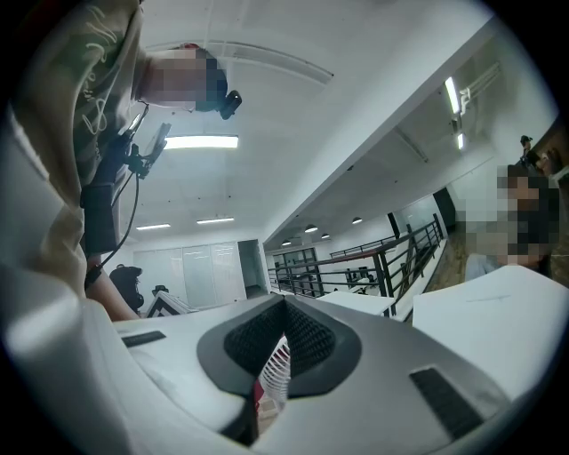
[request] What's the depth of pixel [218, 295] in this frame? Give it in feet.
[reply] 14.0 feet.
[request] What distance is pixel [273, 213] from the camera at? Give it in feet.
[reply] 13.6 feet.
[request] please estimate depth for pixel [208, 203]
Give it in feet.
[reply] 14.6 feet.
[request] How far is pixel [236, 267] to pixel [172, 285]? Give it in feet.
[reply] 8.4 feet.
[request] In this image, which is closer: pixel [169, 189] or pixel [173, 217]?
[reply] Pixel [169, 189].
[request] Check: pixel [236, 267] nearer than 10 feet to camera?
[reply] No.
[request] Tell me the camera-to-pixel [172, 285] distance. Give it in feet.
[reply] 12.4 feet.
